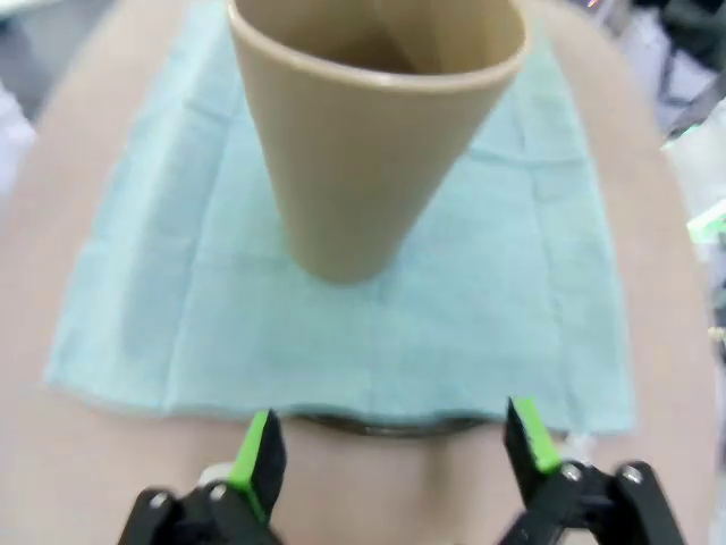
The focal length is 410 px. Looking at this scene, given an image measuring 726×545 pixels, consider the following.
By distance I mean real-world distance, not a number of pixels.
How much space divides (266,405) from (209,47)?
0.944 feet

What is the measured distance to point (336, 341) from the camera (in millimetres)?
223

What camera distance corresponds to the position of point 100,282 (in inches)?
8.60

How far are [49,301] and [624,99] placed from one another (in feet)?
1.800

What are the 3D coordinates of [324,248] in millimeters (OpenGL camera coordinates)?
(-17, 13, -179)

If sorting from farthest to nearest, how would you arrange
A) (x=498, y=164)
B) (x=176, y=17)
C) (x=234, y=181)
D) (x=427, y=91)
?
(x=176, y=17), (x=498, y=164), (x=234, y=181), (x=427, y=91)

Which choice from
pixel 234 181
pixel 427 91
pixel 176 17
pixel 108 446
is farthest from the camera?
pixel 176 17

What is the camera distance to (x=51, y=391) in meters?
0.191

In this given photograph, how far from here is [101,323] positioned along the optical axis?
0.211m

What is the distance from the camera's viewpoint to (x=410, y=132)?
9.4cm

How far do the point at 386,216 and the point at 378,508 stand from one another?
6.13 inches

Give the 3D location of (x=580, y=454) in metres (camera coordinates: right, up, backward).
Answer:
(0.138, -0.112, -0.221)

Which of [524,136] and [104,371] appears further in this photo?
[524,136]

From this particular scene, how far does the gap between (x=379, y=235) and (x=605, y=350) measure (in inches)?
6.99

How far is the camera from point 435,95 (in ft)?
0.269

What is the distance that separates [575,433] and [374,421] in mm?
128

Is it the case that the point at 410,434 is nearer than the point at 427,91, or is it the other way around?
the point at 427,91

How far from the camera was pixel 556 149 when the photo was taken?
0.291 meters

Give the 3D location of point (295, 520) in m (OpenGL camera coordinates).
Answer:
(-0.036, -0.128, -0.192)

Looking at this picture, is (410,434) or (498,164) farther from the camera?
(498,164)

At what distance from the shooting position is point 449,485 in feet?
0.683

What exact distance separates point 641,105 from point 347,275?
1.318ft

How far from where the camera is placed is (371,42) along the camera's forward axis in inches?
5.67
